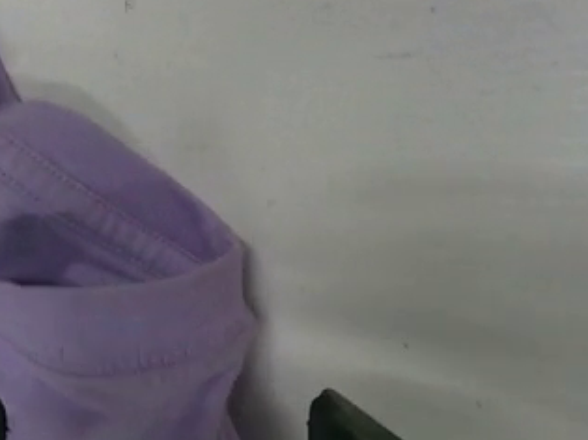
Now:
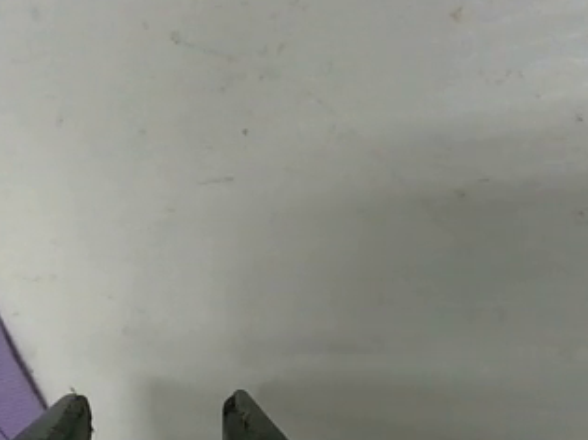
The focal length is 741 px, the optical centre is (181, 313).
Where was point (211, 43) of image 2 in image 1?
out of view
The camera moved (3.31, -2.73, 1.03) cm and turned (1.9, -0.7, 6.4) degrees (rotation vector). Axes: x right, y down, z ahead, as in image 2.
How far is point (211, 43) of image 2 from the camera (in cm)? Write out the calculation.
Match in image 1: out of view, so can't triangulate
Depth ~ 13.4 cm
